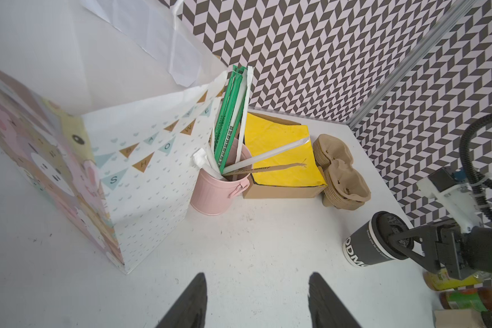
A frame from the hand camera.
### Which side of the takeout coffee seen at (370,246) needs a block so the small pink bucket-shaped cup seen at (215,193) can't slide sideways into it, right or left, from the camera's view? Answer in JSON.
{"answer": "left"}

### Drawing a vertical line through the small pink bucket-shaped cup seen at (215,193), how many of the takeout coffee seen at (370,246) and the small pink bucket-shaped cup seen at (215,193) lie strictly to its right in the picture: one or none? Answer in JSON.
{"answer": "one"}

### If you slide a sheet of paper down over the printed photo from its top edge, which of the takeout coffee seen at (370,246) or the small pink bucket-shaped cup seen at (215,193) gets hidden first? Answer in JSON.
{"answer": "the small pink bucket-shaped cup"}

